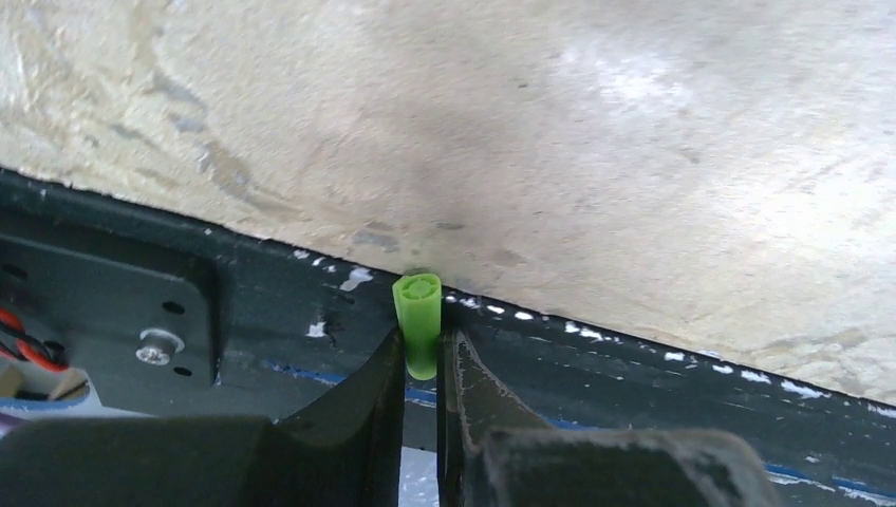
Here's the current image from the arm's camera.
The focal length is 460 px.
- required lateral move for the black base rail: right
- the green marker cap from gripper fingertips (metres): 0.022
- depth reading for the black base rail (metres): 0.156
